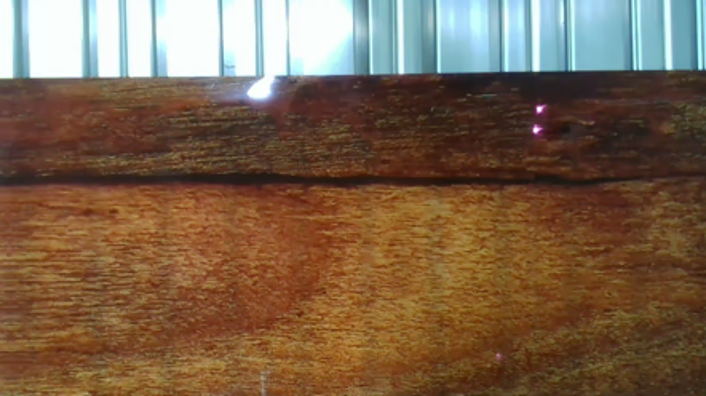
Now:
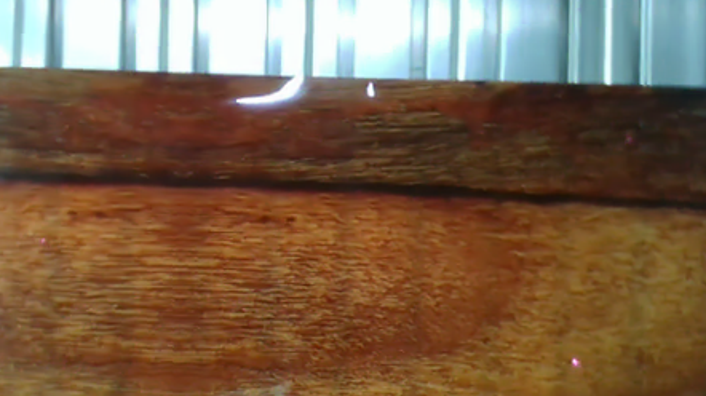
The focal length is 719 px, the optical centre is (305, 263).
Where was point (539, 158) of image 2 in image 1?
[340, 144]
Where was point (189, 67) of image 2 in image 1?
[11, 73]
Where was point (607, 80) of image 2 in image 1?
[401, 70]
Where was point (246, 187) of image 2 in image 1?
[70, 183]
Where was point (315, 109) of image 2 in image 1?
[131, 107]
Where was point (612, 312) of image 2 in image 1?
[413, 281]
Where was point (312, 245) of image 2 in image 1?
[134, 234]
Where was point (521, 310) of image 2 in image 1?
[331, 284]
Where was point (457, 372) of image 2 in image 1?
[275, 345]
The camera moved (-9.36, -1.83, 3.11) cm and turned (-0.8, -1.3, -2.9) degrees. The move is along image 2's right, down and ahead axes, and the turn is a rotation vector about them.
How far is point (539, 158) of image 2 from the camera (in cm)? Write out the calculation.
In image 1: (340, 144)
Lens distortion: small
Corrected for the turn = (340, 144) rotated by (0.8, 1.3, 2.9) degrees = (363, 136)
Parallax in x = 363 - 539 = -176 px
Pixels from centre = 363 - 305 = 58 px
Depth = (focal length * move right - pixels from centre * move ahead) / parallax = (719 * (-9.36) - 58 * 3.11) / (-176) = (-6729.84 - 180.38) / (-176) = -6910.22 / (-176) = 39.3 cm
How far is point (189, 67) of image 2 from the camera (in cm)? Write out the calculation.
In image 1: (11, 73)
Lens distortion: small
Corrected for the turn = (11, 73) rotated by (0.8, 1.3, 2.9) degrees = (39, 50)
Parallax in x = 39 - 189 = -150 px
Pixels from centre = 39 - 305 = -266 px
Depth = (focal length * move right - pixels from centre * move ahead) / parallax = (719 * (-9.36) - (-266) * 3.11) / (-150) = (-6729.84 - (-827.26)) / (-150) = -5902.58 / (-150) = 39.4 cm
